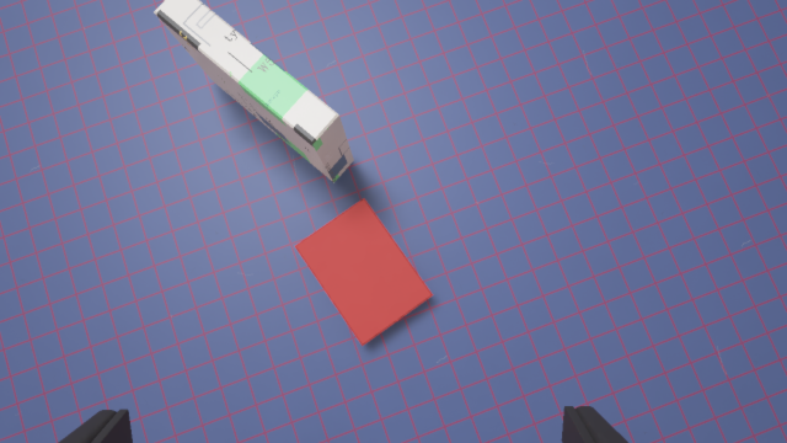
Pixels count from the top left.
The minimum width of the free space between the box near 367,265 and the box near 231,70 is 0.016 m.
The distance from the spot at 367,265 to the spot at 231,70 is 0.099 m.
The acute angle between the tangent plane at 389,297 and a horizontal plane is 0 deg.
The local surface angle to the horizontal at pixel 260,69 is 0 deg.
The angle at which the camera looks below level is 82 deg.
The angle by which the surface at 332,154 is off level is 90 deg.
